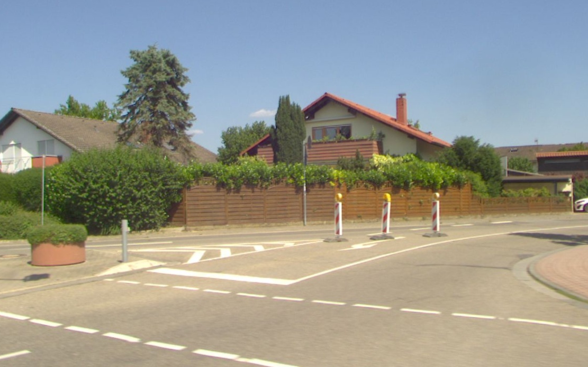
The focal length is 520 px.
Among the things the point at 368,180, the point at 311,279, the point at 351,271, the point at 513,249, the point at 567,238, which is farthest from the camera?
the point at 368,180

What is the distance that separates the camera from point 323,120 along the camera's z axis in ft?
112

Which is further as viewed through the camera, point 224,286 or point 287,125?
point 287,125

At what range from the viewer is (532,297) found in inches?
323

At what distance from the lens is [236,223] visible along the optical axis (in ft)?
73.5

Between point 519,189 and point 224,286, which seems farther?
point 519,189

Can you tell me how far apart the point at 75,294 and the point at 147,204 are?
40.9 ft

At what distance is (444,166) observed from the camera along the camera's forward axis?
2802cm

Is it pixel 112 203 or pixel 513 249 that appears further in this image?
pixel 112 203

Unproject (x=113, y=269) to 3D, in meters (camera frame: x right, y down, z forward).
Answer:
(-3.75, 1.73, 10.58)

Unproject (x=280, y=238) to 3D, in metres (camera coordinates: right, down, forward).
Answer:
(-0.51, 1.89, 18.47)

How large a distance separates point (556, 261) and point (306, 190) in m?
12.8

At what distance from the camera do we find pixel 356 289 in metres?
8.88

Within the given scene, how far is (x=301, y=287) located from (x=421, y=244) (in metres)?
9.00

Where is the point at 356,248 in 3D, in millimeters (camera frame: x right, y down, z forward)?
(1869, 1868, 15609)

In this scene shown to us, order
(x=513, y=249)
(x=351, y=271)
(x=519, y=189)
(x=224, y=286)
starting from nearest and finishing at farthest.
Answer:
(x=224, y=286) < (x=351, y=271) < (x=513, y=249) < (x=519, y=189)

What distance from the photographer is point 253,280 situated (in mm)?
9804

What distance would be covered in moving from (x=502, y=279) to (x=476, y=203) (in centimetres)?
1946

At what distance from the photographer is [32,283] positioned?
911 centimetres

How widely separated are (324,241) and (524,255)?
237 inches

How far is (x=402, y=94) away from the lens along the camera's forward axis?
35479mm

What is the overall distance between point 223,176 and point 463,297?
15.2m

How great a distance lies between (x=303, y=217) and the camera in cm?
2381
